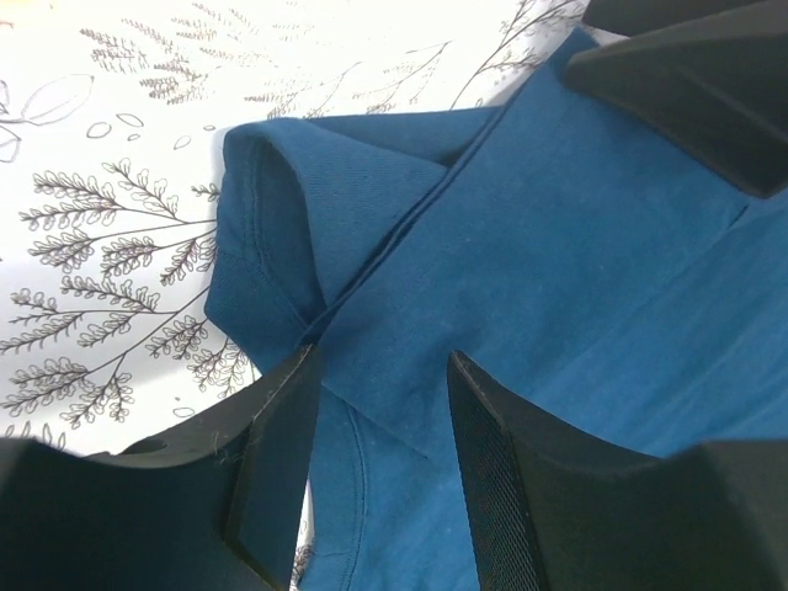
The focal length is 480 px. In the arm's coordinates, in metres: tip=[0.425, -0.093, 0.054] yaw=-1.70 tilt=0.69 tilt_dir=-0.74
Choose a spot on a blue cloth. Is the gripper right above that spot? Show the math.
Blue cloth: at (534, 234)
Where the gripper would land: (356, 335)
Gap right in the picture ≈ 0.072 m
Gap up in the picture ≈ 0.029 m
Picture right, in the arm's axes = (cos(yaw), sin(yaw)) = (cos(-1.70), sin(-1.70)) = (-0.129, -0.992)
Picture up, in the arm's axes = (-sin(yaw), cos(yaw)) = (0.992, -0.129)
Move = gap right × picture right + gap up × picture up = 0.072 × (-0.129, -0.992) + 0.029 × (0.992, -0.129) = (0.019, -0.075) m
New position = tip + move = (0.425, -0.093) + (0.019, -0.075) = (0.444, -0.168) m
Length of the move = √(0.019² + (-0.075)²) = 0.077 m
Lined up (within 0.02 m)? 0.077 ≥ 0.02, so no
